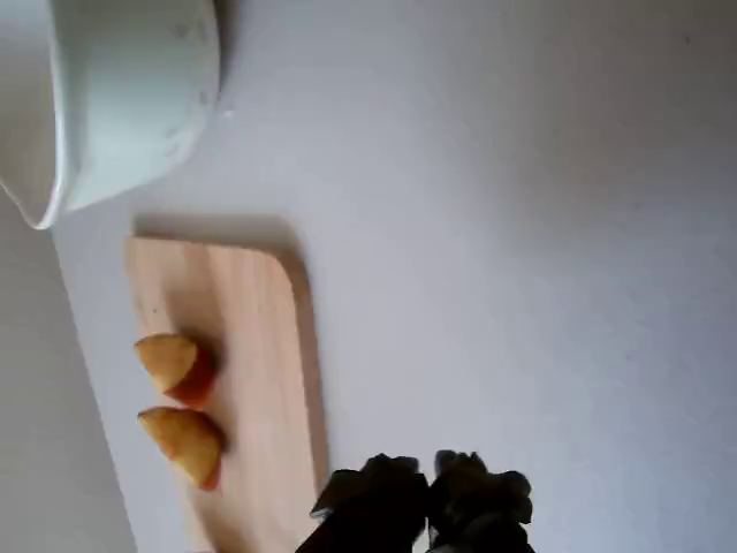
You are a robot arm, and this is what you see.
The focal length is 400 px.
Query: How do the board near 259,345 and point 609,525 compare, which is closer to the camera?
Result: point 609,525
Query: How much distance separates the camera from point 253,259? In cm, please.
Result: 16.2
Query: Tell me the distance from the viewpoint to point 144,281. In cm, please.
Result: 23.3
